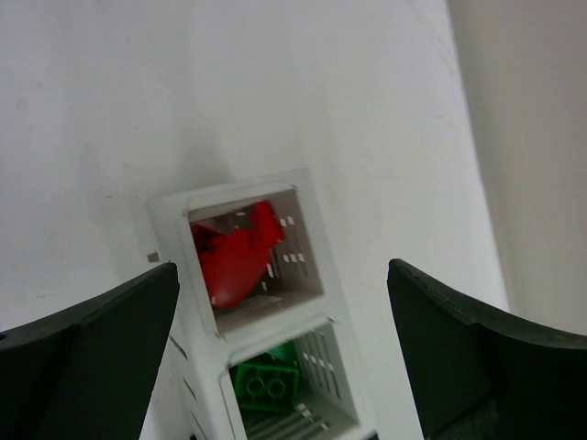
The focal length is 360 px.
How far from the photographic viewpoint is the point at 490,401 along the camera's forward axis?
7.1 cm

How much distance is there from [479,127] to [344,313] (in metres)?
0.450

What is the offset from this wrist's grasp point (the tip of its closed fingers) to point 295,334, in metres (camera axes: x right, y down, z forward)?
(0.005, 0.051, 0.078)

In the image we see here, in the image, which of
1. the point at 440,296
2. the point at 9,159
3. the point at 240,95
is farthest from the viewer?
the point at 240,95

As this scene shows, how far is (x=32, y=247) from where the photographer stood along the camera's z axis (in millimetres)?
276

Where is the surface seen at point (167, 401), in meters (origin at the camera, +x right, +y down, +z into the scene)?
(-0.109, 0.153, 0.306)

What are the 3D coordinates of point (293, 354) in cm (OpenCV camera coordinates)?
(-0.1, 11.0, 30.2)

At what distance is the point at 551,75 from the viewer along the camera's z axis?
0.467m

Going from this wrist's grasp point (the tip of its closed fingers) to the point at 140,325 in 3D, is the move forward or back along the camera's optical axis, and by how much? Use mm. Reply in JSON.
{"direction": "back", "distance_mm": 35}

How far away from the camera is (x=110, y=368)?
0.095 metres

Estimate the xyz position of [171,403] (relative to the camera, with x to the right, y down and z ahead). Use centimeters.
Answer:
(-10.6, 15.5, 30.8)

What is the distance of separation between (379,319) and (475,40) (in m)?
0.451

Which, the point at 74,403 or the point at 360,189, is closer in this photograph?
the point at 74,403

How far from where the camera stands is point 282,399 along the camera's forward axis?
0.281 m

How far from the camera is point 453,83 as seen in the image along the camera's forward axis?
21.11 inches

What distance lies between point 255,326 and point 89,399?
0.134 meters

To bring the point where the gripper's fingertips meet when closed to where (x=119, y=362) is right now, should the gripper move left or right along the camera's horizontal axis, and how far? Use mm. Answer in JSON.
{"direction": "left", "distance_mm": 44}

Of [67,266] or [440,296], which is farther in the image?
[67,266]

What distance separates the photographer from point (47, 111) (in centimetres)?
29.1

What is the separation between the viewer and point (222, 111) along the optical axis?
14.20 inches

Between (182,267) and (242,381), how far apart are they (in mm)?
128

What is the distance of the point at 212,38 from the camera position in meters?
0.365

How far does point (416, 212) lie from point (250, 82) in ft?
0.850

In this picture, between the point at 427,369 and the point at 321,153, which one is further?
the point at 321,153

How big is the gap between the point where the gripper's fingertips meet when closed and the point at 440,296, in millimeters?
67

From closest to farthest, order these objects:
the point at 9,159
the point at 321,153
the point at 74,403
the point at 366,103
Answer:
1. the point at 74,403
2. the point at 9,159
3. the point at 321,153
4. the point at 366,103

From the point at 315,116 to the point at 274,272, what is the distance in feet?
0.650
